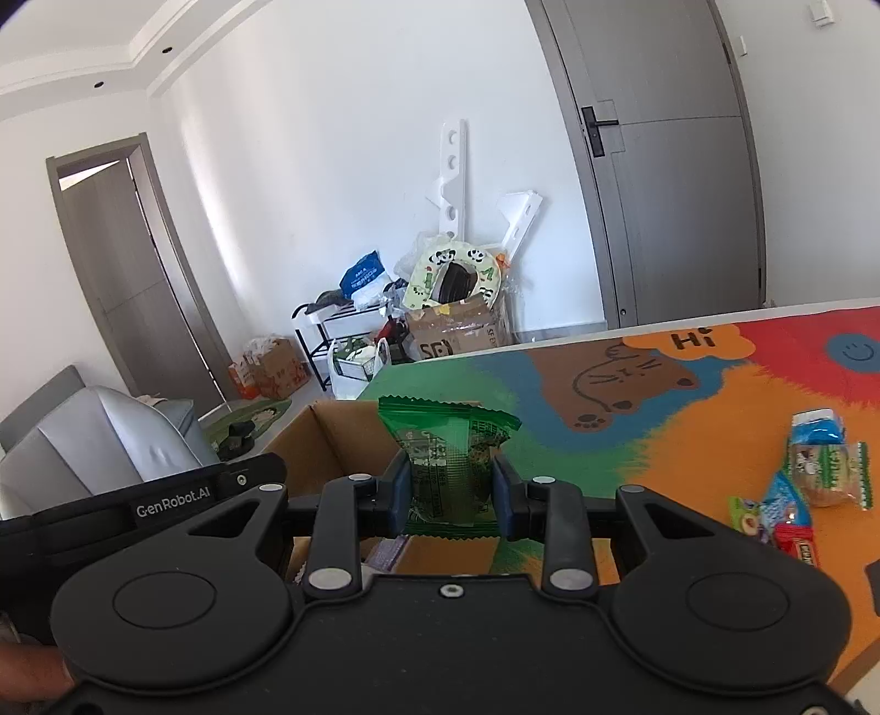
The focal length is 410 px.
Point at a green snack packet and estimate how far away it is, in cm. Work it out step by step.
Location: (449, 460)
Endpoints: (437, 536), (450, 403)
Span in pixels = √((450 - 437)² + (536 - 403)²) = 134 px
Real span ≈ 4.4 cm
Distance from the camera = focal length × real span / span in pixels = 410 × 4.4 / 134 = 13.5 cm
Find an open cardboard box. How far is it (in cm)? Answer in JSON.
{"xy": [330, 440], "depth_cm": 33.2}
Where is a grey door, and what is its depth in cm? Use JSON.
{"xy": [677, 165], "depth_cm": 143.8}
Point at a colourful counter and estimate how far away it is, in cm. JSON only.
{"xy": [688, 440], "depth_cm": 29.8}
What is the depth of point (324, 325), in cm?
223.2
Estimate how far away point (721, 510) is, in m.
0.228
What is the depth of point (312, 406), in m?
0.322
